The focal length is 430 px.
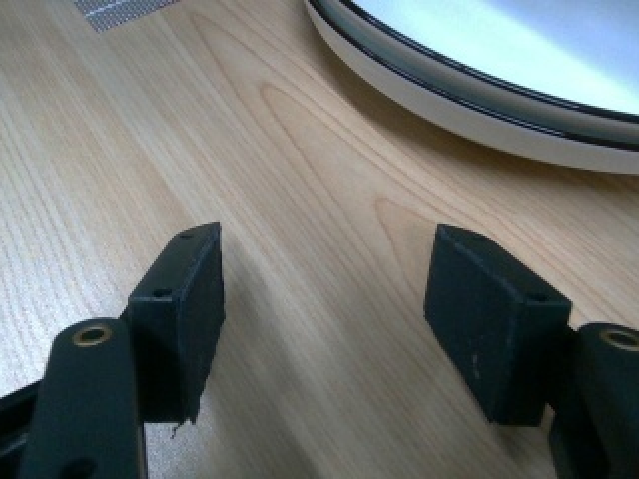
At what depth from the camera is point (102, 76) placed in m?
0.145

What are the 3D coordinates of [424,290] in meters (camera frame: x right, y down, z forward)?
(0.026, 0.013, 0.113)

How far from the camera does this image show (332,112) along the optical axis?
143 mm

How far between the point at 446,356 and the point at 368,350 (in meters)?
0.018

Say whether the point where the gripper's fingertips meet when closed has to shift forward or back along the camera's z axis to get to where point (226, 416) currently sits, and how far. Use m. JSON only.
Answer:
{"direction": "back", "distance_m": 0.018}

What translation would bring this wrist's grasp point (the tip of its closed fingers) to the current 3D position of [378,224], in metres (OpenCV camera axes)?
(0.017, -0.013, 0.010)

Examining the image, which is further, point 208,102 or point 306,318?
point 208,102

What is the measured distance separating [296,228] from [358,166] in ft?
0.095

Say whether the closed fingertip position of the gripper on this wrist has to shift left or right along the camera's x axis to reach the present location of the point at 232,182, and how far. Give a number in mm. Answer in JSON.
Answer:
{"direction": "left", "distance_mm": 25}

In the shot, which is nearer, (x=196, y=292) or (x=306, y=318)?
(x=196, y=292)

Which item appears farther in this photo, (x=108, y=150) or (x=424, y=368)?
(x=108, y=150)

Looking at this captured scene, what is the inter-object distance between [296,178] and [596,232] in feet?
0.279

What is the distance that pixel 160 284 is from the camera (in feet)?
0.221

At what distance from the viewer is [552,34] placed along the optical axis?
5.64 inches

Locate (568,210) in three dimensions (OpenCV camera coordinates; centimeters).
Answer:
(7.1, -0.8, 13.0)

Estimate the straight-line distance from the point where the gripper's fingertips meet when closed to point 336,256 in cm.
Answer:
0.8

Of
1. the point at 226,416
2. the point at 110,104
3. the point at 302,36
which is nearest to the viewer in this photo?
the point at 226,416

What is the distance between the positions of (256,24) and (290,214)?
88 millimetres

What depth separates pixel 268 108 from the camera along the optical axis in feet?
0.468

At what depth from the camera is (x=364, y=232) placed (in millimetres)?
121

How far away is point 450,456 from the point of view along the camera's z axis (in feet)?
0.311

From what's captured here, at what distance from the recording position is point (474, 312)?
8.0 centimetres

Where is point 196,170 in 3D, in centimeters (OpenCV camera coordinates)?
(-3.7, -2.1, 12.8)

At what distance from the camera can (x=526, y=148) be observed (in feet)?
0.354

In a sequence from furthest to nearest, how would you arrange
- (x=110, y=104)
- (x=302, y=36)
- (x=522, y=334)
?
1. (x=302, y=36)
2. (x=110, y=104)
3. (x=522, y=334)

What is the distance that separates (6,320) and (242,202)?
6.7 cm

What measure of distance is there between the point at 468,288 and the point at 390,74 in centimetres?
5.8
